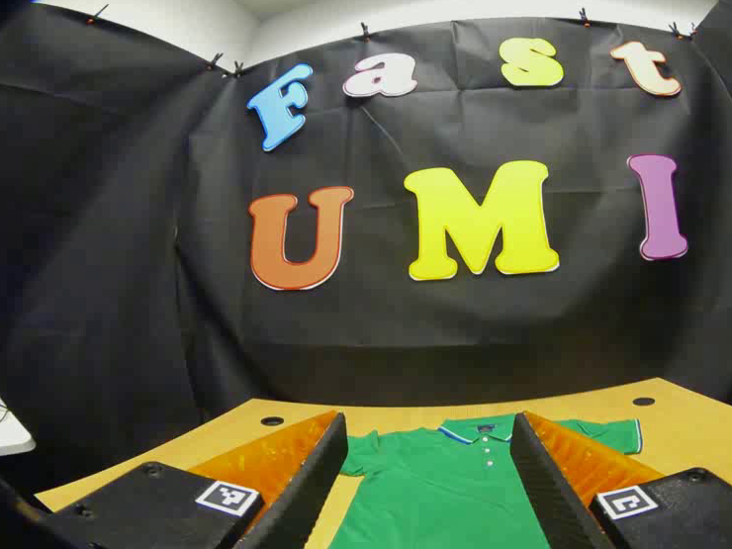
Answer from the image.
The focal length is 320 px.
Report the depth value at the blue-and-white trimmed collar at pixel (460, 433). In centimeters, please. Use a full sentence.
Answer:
From where the picture was taken, the blue-and-white trimmed collar at pixel (460, 433) is about 48.3 cm away.
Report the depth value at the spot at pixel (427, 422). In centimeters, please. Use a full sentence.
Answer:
From where the picture was taken, the spot at pixel (427, 422) is about 58.2 cm away.
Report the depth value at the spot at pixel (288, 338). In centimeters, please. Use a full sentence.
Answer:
From where the picture was taken, the spot at pixel (288, 338) is about 77.4 cm away.
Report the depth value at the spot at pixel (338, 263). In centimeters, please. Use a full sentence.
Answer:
From where the picture was taken, the spot at pixel (338, 263) is about 75.4 cm away.
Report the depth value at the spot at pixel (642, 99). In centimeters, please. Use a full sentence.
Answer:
From where the picture was taken, the spot at pixel (642, 99) is about 54.1 cm away.
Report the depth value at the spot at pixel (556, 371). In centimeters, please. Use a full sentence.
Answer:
From where the picture was taken, the spot at pixel (556, 371) is about 61.3 cm away.
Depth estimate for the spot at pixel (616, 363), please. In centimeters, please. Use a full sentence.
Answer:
From the viewpoint of this photo, the spot at pixel (616, 363) is 57.0 cm away.
